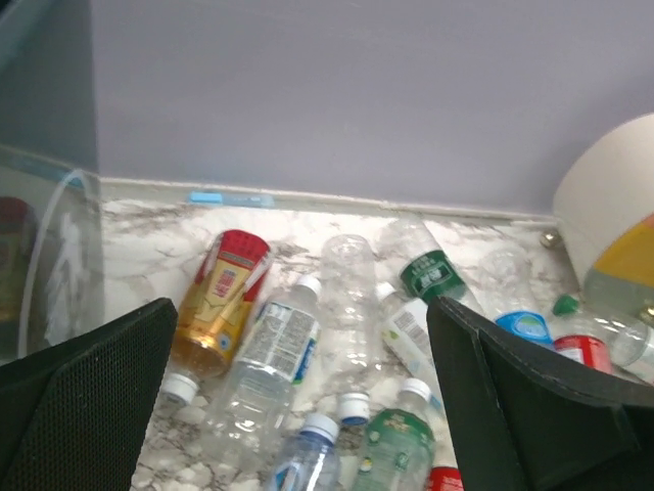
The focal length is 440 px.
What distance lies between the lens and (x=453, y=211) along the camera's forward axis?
0.714 meters

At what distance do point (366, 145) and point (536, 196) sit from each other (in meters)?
0.331

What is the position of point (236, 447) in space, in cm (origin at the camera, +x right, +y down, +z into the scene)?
(-7.2, 16.1, 34.8)

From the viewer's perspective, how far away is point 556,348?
1.700 feet

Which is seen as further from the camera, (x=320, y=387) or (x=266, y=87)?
(x=266, y=87)

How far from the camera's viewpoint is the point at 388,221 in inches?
25.70

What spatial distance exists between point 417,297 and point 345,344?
0.353ft

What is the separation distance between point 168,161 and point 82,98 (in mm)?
351

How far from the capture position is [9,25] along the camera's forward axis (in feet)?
0.432

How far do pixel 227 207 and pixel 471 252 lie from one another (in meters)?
0.358

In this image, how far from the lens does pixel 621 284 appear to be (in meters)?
0.558

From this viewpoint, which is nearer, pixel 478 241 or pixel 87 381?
pixel 87 381

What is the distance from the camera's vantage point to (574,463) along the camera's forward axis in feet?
0.219

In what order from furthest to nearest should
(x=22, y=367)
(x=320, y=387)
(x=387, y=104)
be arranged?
1. (x=387, y=104)
2. (x=320, y=387)
3. (x=22, y=367)

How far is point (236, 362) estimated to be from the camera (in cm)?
38.8

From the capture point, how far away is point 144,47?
1.499ft

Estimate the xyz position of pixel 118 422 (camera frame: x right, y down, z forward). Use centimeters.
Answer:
(-5.1, 4.3, 10.7)

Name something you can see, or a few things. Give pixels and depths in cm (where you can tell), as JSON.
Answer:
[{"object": "clear bottle", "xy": [268, 358]}, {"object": "amber bottle", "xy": [222, 302], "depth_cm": 41.4}]
